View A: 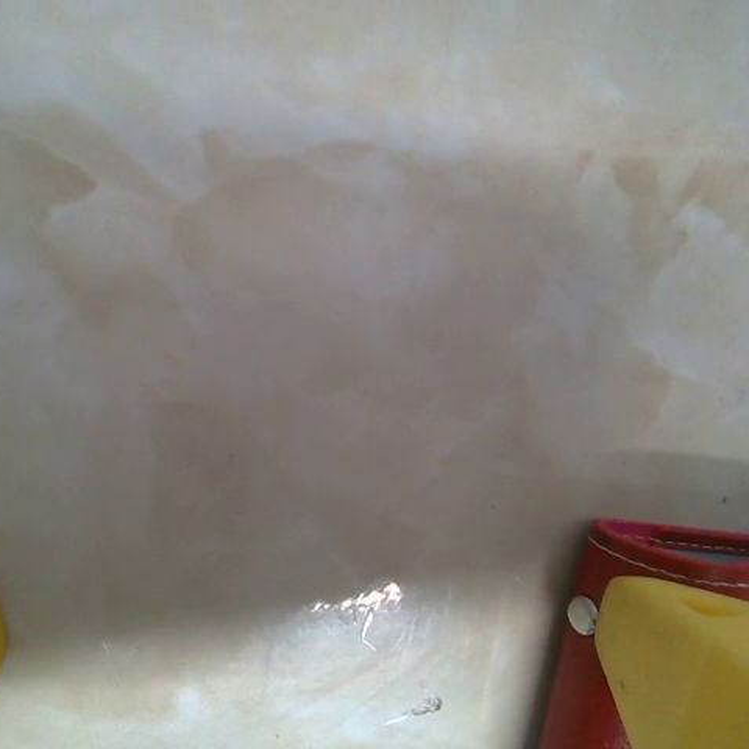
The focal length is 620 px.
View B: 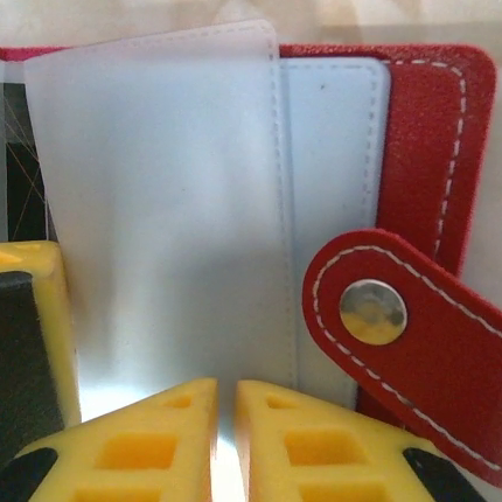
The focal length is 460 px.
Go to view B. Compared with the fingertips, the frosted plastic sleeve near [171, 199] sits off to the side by 12 mm to the left.
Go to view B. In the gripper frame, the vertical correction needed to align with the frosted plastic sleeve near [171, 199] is 39 mm up.
